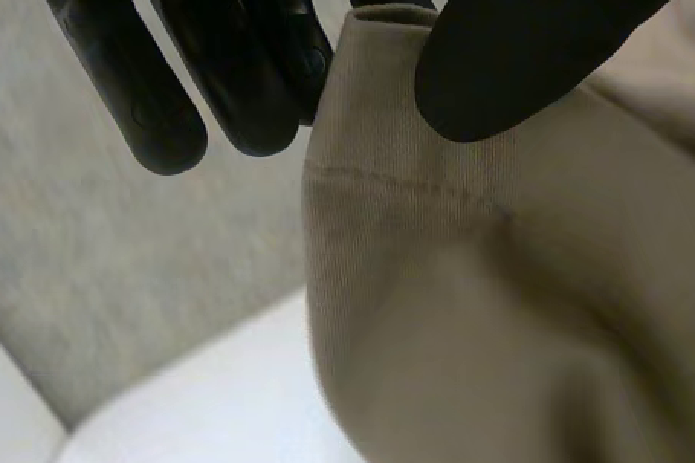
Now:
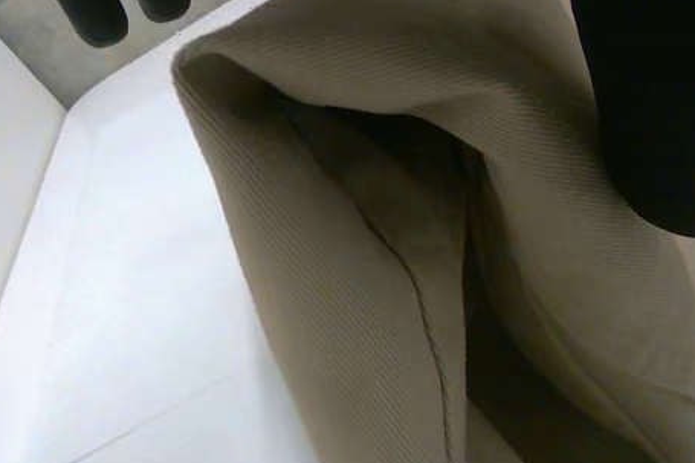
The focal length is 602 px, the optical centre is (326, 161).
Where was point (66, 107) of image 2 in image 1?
[69, 429]
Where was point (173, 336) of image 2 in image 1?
out of view
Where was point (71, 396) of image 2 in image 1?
out of view
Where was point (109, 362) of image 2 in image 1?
out of view
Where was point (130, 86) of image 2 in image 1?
[140, 421]
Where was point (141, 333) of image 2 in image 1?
out of view
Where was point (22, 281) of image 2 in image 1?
out of view
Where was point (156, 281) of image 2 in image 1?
out of view
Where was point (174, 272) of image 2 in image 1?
out of view
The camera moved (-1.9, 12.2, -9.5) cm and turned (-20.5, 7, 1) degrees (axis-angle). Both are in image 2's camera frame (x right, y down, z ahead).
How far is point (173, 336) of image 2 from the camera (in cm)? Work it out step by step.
Same point in image 1: out of view, so can't triangulate
Depth ≈ 31.1 cm
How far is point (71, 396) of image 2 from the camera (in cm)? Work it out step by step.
Same point in image 1: out of view, so can't triangulate
Depth ≈ 31.6 cm
